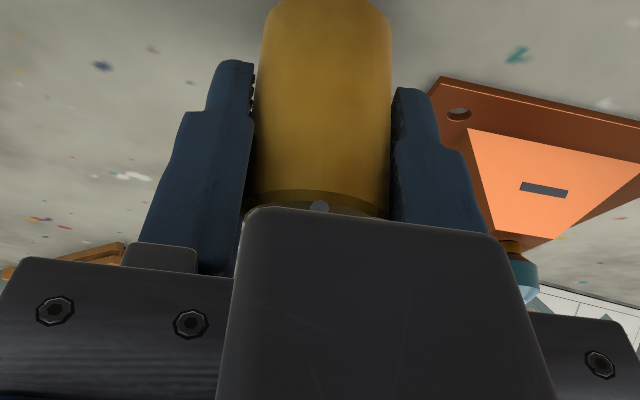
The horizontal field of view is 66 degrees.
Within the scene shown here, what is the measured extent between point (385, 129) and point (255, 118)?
0.114 feet

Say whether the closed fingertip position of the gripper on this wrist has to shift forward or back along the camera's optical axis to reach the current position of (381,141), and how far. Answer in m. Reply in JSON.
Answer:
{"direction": "back", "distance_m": 0.028}

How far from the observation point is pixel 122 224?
39.5cm

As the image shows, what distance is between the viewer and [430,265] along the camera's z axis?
5.4cm

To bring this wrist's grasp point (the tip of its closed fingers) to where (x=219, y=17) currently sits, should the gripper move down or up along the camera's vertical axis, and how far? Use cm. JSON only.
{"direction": "up", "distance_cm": 3.6}

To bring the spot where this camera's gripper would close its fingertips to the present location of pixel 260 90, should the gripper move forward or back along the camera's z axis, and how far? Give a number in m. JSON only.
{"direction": "back", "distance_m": 0.022}

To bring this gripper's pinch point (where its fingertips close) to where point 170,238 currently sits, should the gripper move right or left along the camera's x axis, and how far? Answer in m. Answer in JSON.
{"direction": "left", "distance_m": 0.027}

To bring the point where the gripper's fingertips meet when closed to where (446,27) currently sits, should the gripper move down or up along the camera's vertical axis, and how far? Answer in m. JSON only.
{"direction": "up", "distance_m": 0.031}

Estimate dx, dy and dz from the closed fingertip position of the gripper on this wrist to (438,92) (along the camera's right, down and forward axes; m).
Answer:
(0.047, -0.015, 0.038)

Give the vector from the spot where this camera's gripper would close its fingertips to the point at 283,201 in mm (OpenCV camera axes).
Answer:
(-8, 28, -40)

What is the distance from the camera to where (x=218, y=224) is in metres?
0.096

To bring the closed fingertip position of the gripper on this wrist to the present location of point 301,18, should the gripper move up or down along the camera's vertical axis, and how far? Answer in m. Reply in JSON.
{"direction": "up", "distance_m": 0.022}

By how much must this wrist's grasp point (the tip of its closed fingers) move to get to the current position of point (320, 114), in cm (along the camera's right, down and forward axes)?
(0.0, 0.6, -3.5)

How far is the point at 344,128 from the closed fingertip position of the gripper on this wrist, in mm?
37

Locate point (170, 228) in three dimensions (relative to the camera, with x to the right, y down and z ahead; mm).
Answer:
(-28, 5, 92)

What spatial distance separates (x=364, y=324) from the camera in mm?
47

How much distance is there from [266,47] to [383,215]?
0.191 feet

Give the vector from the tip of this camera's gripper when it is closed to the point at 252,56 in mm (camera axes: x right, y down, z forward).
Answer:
(-25, -27, 33)

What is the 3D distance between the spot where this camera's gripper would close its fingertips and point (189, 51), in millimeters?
66

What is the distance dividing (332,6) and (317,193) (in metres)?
0.055
